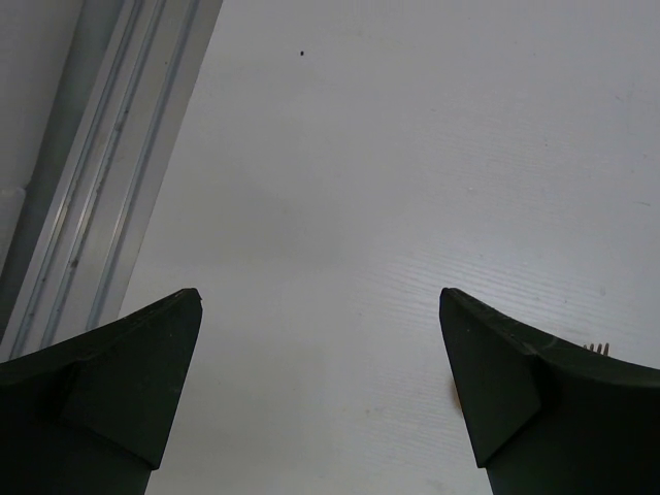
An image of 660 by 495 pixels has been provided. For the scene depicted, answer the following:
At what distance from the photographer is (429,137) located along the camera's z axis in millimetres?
343

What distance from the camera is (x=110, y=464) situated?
0.092 m

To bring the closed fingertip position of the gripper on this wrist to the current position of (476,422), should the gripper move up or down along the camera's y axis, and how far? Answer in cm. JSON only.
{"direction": "down", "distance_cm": 3.2}

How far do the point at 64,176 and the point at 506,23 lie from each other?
42.8 cm

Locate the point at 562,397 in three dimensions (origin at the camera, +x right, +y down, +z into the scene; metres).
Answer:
(0.041, 0.026, 0.071)

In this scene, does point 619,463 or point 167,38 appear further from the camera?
point 167,38

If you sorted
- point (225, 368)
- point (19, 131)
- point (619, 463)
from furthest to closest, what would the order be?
point (19, 131)
point (225, 368)
point (619, 463)

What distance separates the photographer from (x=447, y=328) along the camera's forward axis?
0.464ft

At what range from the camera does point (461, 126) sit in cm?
34.7

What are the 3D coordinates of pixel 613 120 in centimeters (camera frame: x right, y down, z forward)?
(25.1, -11.9, 35.7)

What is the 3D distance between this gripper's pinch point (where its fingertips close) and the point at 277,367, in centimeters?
17.0

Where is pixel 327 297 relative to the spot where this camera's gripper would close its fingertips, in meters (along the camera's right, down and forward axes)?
(0.002, 0.018, 0.163)

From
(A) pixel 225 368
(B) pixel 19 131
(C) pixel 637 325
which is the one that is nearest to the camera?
(A) pixel 225 368

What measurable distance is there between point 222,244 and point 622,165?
34.8 centimetres

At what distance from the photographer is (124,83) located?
360 millimetres

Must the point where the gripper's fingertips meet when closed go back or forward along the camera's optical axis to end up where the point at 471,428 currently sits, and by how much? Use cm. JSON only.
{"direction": "back", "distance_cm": 3.1}

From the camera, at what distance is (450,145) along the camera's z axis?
1.125 ft

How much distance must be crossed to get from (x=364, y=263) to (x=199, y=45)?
246 mm

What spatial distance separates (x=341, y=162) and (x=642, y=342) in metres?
0.283

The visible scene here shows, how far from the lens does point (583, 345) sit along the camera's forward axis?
317 millimetres

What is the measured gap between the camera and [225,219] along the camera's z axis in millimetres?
320

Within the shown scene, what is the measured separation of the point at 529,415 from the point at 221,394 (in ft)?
0.835

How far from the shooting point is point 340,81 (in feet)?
1.145

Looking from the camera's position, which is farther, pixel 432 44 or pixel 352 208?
pixel 432 44

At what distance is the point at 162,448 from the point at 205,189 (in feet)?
0.781

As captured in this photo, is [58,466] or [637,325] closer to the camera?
[58,466]

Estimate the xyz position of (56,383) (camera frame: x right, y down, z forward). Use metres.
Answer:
(-0.051, 0.024, 0.074)
